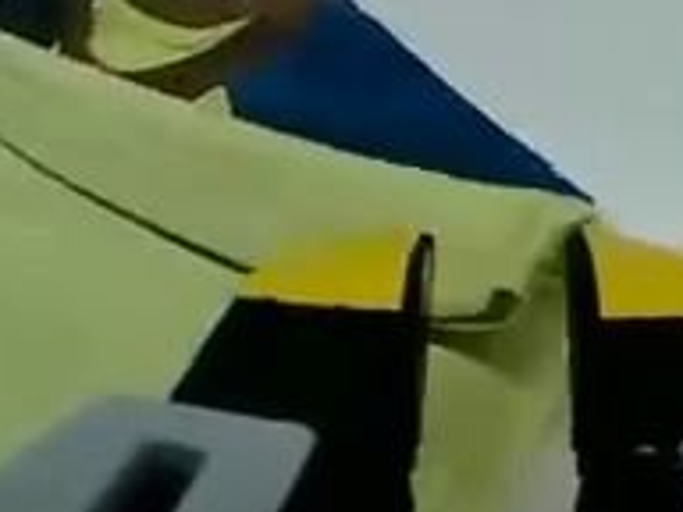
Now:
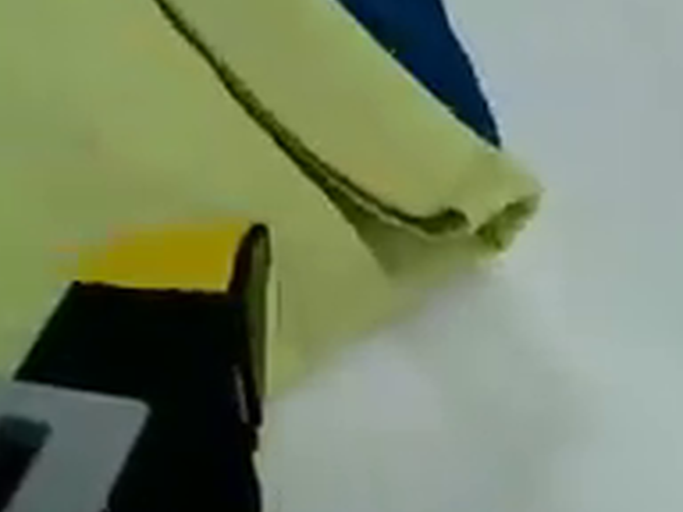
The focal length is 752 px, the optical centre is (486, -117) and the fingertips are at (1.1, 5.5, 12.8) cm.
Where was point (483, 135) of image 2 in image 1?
[525, 182]
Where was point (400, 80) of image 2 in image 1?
[422, 183]
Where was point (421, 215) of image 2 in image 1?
[481, 309]
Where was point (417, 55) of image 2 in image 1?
[432, 147]
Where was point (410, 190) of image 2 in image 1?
[465, 291]
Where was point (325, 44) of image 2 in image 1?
[343, 195]
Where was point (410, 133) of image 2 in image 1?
[453, 229]
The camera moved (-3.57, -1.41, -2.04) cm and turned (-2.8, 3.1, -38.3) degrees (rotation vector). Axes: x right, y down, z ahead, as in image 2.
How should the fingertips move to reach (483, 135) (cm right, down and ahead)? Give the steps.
Match in image 1: (525, 182)
Lens distortion: noticeable, but triangulation still works here
Without the rotation = (525, 182) rotated by (2.8, -3.1, 38.3) degrees = (307, 92)
Shift in x = 307 - 483 = -176 px
Pixels from centre = 307 - 486 = -179 px
Depth = (focal length · move right - pixels from centre · move ahead) / shift = (752 · (-3.57) - (-179) · (-2.04)) / (-176) = (-2684.64 - 365.16) / (-176) = -3049.8 / (-176) = 17.3 cm
Right of the camera ≈ -0.1 cm
Down from the camera ≈ 6.0 cm
Offset = (right, down, depth) - fingertips = (-0.1, 6.0, 17.3) - (1.1, 5.5, 12.8) = (-1.2, 0.5, 4.5) cm
Between the fingers? no
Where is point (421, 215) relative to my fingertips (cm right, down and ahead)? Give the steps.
Match in image 1: (481, 309)
Lens distortion: too large to triangulate
Depth by eye ≈ 14.1 cm
Right of the camera ≈ -1.3 cm
Down from the camera ≈ 6.7 cm
Offset = (right, down, depth) - fingertips = (-1.3, 6.7, 14.1) - (1.1, 5.5, 12.8) = (-2.4, 1.2, 1.3) cm
Between the fingers? maybe
